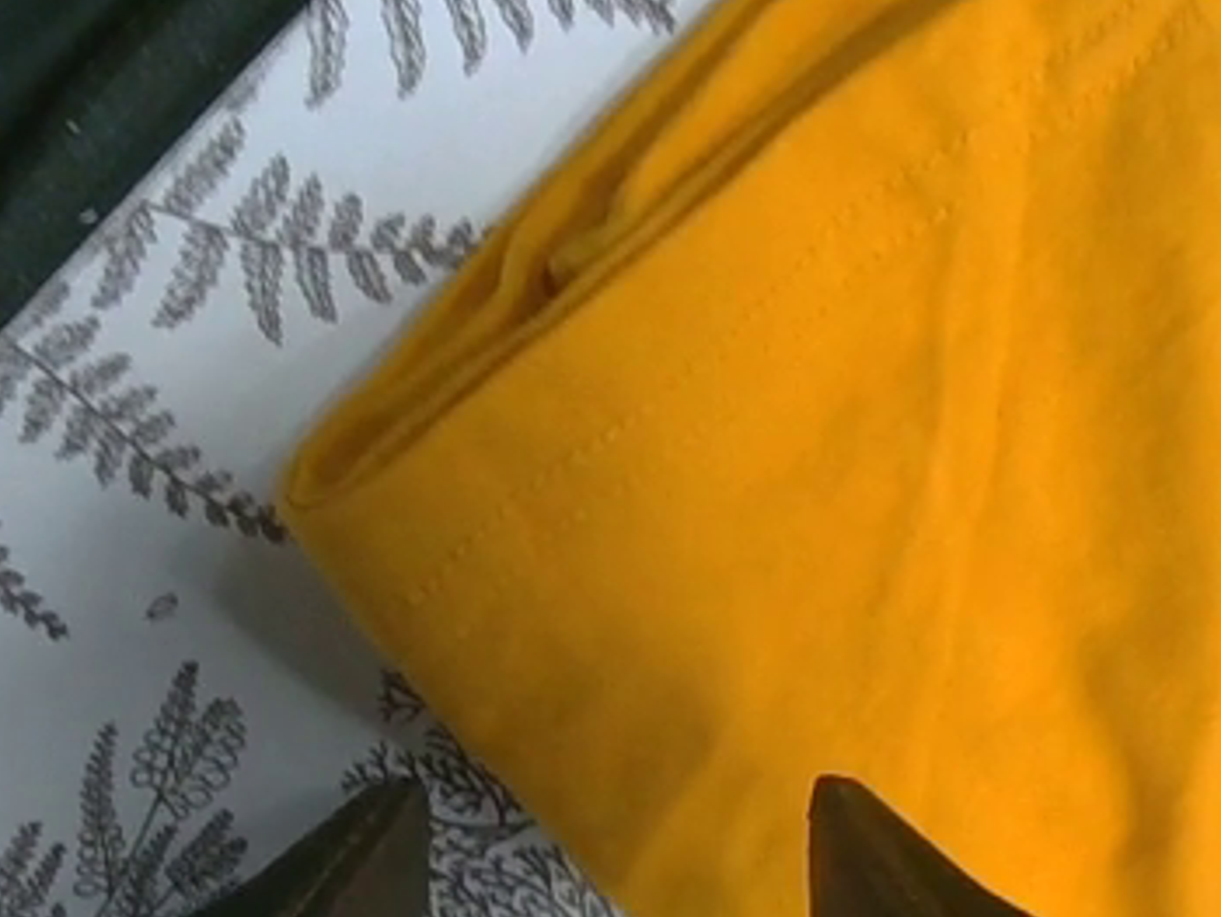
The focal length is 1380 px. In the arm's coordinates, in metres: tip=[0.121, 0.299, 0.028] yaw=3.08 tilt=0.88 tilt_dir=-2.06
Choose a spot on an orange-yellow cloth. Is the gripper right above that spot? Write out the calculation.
Orange-yellow cloth: pixel (1086, 392)
Spot straight below the gripper: (583, 794)
Offset right in the picture ≈ 0.063 m
Offset up in the picture ≈ 0.046 m
Picture right, in the arm's axes = (cos(yaw), sin(yaw)) = (cos(3.08), sin(3.08)) = (-0.998, 0.062)
Picture up, in the arm's axes = (-sin(yaw), cos(yaw)) = (-0.062, -0.998)
Move = offset right · picture right + offset up · picture up = 0.063 · (-0.998, 0.062) + 0.046 · (-0.062, -0.998) = (-0.066, -0.042) m
Target = tip + move = (0.121, 0.299) + (-0.066, -0.042) = (0.055, 0.257) m
Distance to move = √((-0.066)² + (-0.042)²) = 0.078 m
Lined up (within 0.02 m)? 0.078 ≥ 0.02, so no
